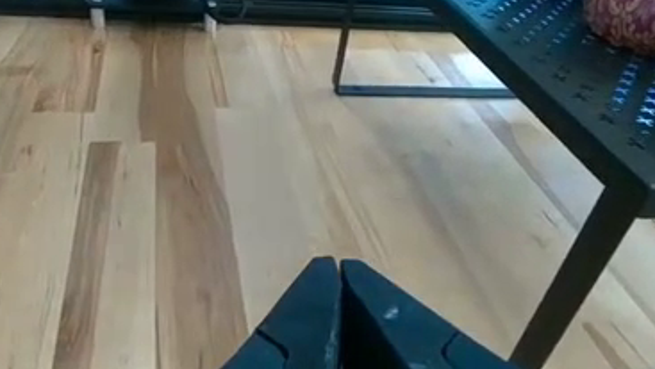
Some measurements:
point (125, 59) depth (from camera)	19.4 in.
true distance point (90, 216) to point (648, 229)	14.2 in.
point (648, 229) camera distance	15.9 in.
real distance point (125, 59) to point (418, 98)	10.0 in.
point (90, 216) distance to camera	12.9 in.
